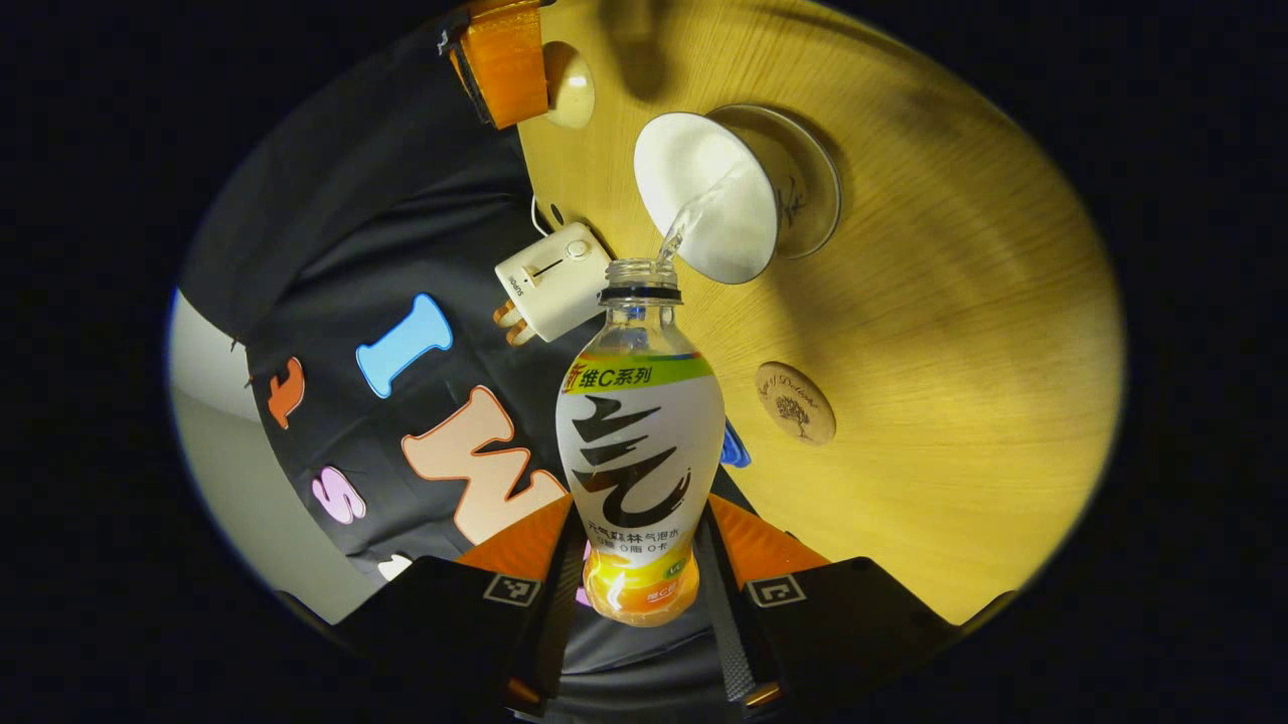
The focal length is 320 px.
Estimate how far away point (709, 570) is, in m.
0.09
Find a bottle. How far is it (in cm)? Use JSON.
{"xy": [641, 400], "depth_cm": 8.9}
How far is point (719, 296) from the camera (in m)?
0.29
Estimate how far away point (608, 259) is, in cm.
44.4
